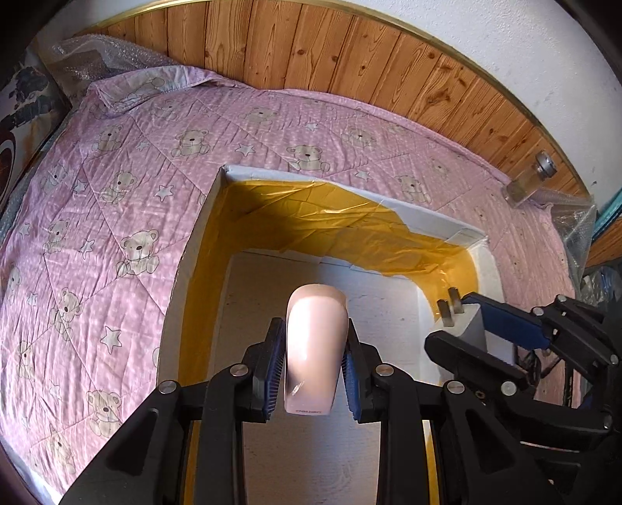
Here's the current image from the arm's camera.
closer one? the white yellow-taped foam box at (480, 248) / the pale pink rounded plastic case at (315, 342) The pale pink rounded plastic case
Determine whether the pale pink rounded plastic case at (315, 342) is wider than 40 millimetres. No
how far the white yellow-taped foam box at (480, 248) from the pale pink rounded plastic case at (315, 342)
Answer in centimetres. ~17.9 centimetres
